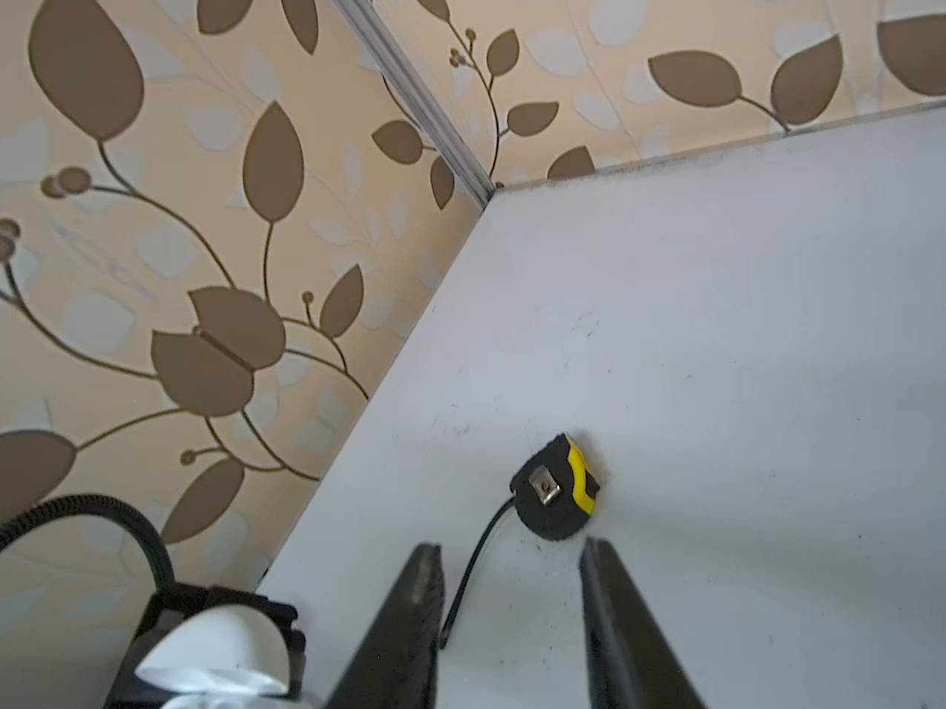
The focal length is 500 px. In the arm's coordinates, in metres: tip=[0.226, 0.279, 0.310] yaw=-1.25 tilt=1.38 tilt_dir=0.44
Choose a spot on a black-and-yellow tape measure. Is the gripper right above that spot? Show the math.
Black-and-yellow tape measure: at (554, 497)
Where the gripper would land: below the image
Error right in the image ≈ -0.117 m
Error up in the image ≈ 0.175 m
Image right, in the arm's axes = (cos(yaw), sin(yaw)) = (cos(-1.25), sin(-1.25)) = (0.315, -0.949)
Image up, in the arm's axes = (-sin(yaw), cos(yaw)) = (0.949, 0.315)
Move = error right * image right + error up * image up = -0.117 * (0.315, -0.949) + 0.175 * (0.949, 0.315) = (0.129, 0.166) m
Goal = tip + move = (0.226, 0.279) + (0.129, 0.166) = (0.355, 0.445) m
Distance to move = sqrt(0.129^2 + 0.166^2) = 0.210 m
Lined up (within 0.02 m)? 0.210 >= 0.02, so no
